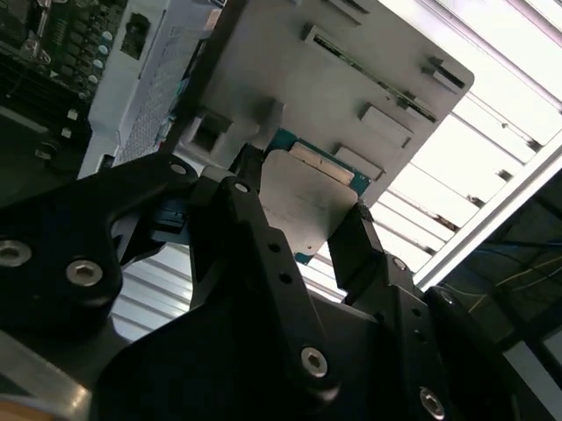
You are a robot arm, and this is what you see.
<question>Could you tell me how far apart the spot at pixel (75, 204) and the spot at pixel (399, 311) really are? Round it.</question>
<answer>around 3 inches</answer>
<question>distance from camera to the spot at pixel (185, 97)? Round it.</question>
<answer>around 13 inches</answer>
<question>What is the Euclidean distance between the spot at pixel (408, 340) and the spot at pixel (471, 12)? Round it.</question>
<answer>around 13 inches</answer>
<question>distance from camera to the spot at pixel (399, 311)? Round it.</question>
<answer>around 4 inches</answer>
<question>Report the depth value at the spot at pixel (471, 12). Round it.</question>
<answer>around 12 inches</answer>
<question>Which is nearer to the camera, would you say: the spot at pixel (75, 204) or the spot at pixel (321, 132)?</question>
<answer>the spot at pixel (75, 204)</answer>
